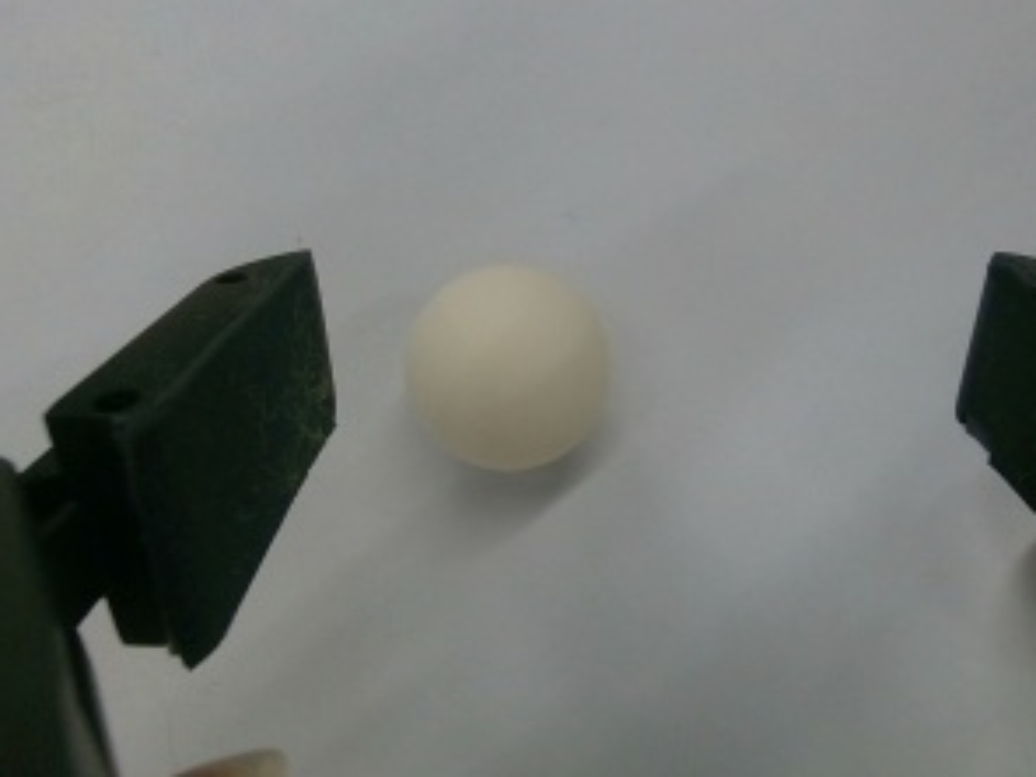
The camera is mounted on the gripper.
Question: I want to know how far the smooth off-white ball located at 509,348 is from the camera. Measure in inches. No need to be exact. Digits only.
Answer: 6

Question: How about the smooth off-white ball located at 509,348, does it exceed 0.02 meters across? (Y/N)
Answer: Y

